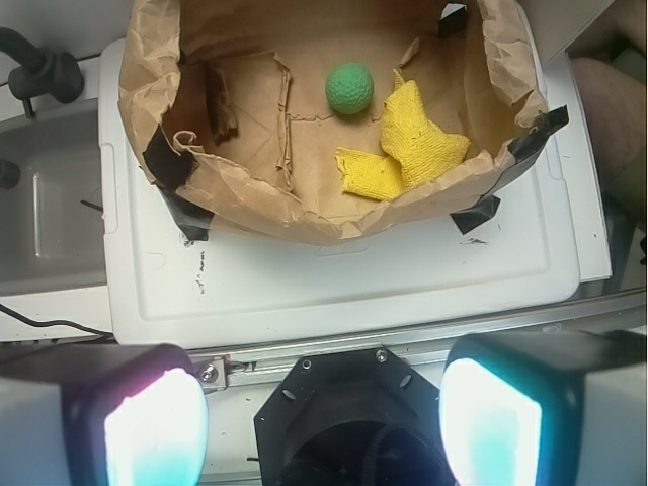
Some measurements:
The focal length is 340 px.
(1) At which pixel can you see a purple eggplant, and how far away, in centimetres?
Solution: I can't tell, because I don't see any purple eggplant.
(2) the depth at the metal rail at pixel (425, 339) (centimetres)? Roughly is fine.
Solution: Approximately 28 cm.
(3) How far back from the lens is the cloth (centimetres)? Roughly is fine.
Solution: 24 cm, roughly.
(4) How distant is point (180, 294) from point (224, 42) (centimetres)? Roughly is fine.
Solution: Around 23 cm.
